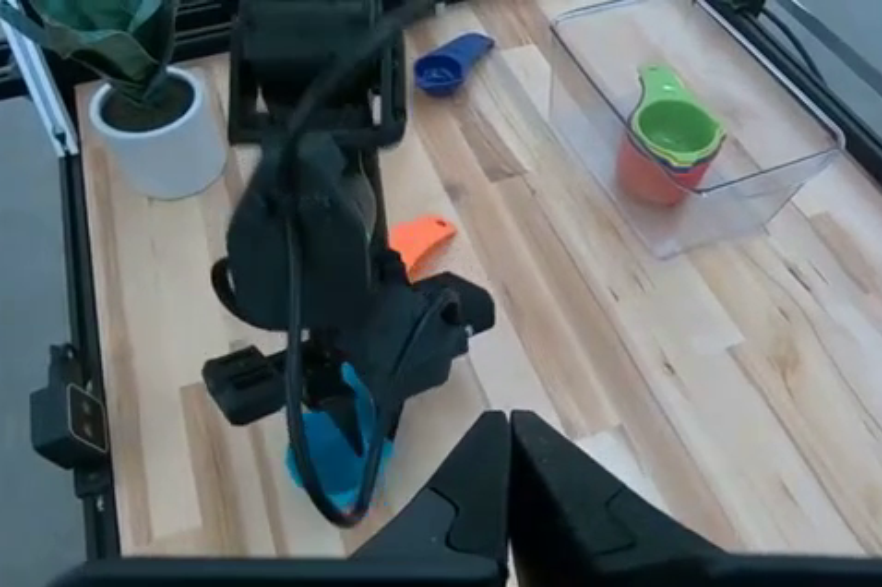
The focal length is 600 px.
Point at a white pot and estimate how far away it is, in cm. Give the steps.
Pixel: (170, 157)
Edges: (110, 154), (211, 114)
Size in pixels = √((211 - 110)² + (154 - 114)²) = 109 px
Physical size ≈ 9.3 cm
Distance from the camera = focal length × physical size / size in pixels = 600 × 9.3 / 109 = 51.2 cm
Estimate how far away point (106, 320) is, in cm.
48.7
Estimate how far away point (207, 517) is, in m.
0.411
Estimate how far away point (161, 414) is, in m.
0.447
